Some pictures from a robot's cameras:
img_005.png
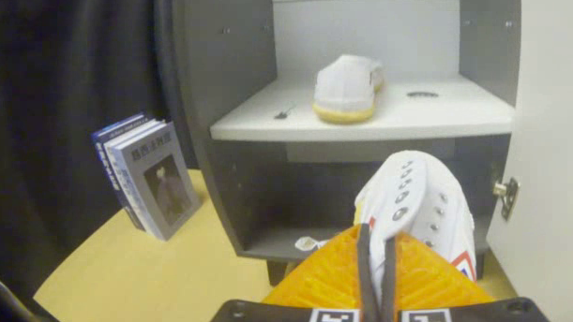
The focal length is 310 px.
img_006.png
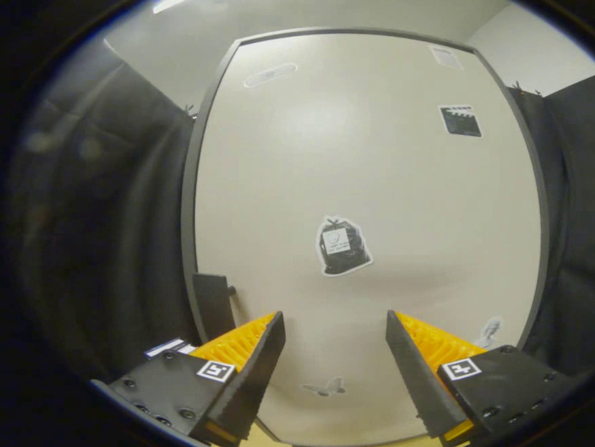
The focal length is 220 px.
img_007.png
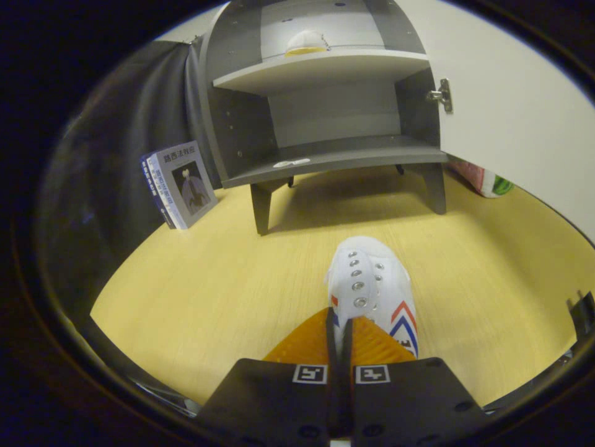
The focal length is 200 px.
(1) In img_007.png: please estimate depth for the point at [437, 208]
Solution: Somewhere near 0.299 m.
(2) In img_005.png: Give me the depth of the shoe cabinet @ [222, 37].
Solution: I'd say 0.343 m.
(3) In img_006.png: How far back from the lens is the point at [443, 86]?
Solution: Estimated at 0.147 m.
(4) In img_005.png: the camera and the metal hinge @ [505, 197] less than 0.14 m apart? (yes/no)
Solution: No
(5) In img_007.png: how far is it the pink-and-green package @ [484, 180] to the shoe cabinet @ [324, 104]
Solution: Straight line: 0.435 m.
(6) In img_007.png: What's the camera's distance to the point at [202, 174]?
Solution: The depth is 0.545 m.
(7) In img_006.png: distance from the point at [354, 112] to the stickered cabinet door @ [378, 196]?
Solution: It's about 0.086 m.
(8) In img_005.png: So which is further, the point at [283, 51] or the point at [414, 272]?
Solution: The point at [283, 51] is more distant.
